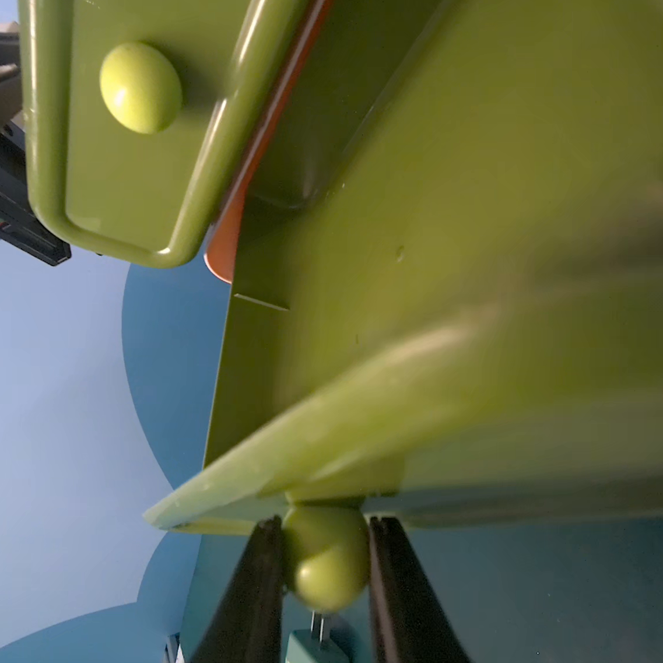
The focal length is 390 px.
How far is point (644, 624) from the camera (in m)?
0.126
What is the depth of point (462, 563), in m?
0.188
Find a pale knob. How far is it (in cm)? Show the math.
Pixel: (139, 87)
Endpoints: (112, 116), (168, 60)
Size in pixels = sqrt((168 - 112)**2 + (116 - 60)**2) = 79 px
Physical size ~ 2.1 cm
Depth = focal length * physical size / size in pixels = 390 * 2.1 / 79 = 10.4 cm
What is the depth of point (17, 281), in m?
0.538
